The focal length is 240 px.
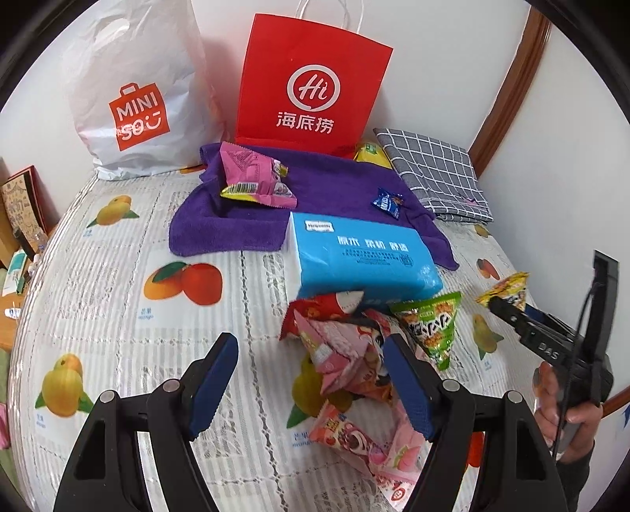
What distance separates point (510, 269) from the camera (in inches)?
16.04

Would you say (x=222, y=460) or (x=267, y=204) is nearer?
(x=222, y=460)

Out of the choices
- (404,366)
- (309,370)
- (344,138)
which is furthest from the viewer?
(344,138)

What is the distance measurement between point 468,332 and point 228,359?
0.986ft

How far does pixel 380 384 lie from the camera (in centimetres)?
17.0

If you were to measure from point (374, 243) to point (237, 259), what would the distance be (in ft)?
0.47

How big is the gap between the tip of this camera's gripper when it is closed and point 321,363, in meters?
0.04

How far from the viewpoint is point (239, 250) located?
10.19 inches

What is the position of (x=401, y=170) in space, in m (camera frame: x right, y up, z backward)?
(0.178, 0.203, -0.420)

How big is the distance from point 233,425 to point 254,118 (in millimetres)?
405

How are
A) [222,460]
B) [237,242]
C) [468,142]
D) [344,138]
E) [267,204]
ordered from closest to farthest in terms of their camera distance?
1. [222,460]
2. [237,242]
3. [267,204]
4. [344,138]
5. [468,142]

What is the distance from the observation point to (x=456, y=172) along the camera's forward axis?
516 millimetres

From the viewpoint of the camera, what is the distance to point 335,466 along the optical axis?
0.472 feet

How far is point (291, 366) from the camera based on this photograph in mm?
194

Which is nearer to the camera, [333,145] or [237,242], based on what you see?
[237,242]

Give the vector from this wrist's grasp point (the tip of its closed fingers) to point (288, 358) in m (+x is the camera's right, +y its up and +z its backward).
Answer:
(-0.019, -0.037, -0.068)

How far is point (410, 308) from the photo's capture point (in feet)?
0.74

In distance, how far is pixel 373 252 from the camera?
0.715 ft

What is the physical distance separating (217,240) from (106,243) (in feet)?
0.49

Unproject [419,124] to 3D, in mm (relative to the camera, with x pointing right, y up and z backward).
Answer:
(281, 384, -487)

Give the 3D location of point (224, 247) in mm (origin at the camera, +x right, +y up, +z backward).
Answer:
(-93, 28, -249)

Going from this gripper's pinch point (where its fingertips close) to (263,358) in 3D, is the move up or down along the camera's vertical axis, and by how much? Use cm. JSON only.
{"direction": "down", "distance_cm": 3.6}

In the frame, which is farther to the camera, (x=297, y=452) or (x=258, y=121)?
(x=258, y=121)

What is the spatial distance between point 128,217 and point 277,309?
23.6 cm

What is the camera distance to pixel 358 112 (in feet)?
1.13

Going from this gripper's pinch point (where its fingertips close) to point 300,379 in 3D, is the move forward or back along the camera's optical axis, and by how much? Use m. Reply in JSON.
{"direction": "forward", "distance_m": 0.057}
